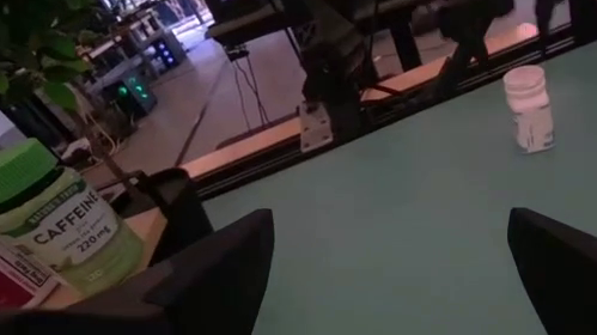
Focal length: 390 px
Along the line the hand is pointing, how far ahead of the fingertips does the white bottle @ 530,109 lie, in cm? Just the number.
28.7
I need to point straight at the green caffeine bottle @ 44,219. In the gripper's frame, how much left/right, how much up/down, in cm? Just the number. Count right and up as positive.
(-18.3, -4.8)
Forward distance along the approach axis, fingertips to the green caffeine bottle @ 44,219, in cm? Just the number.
9.1
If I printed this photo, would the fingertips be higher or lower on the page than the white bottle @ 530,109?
lower
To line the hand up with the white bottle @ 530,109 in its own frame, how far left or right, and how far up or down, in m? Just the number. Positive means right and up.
(+0.163, -0.029)
